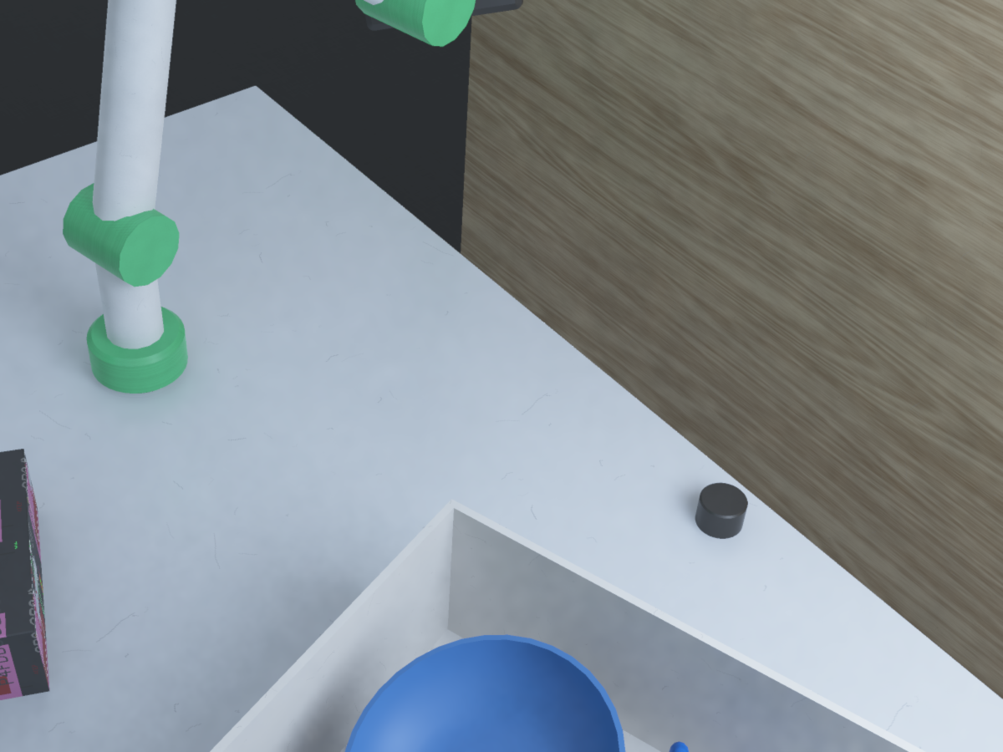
If I'm looking through this camera, how far away is the cylinder at 721,510? (Unit: inches) around 40.5 in
Range to the spot at 893,178? (Unit: inches) around 48.0 in
Please tell me whether the spot at 343,693 or the spot at 730,300 is farther from the camera. the spot at 730,300
I want to know how far the cylinder at 721,510 is from the spot at 818,713. (Unit: inches) around 9.6 in
Work out how far the spot at 35,488 is from the camera's viewpoint. (Unit: inches) around 41.0 in
Say the depth of the spot at 799,539. (Unit: inches) around 41.2 in
Now find how far the spot at 799,539 is from the spot at 730,300. (Unit: inches) around 17.4 in
Which is the more distant of the spot at 818,713 and the spot at 49,58? the spot at 49,58
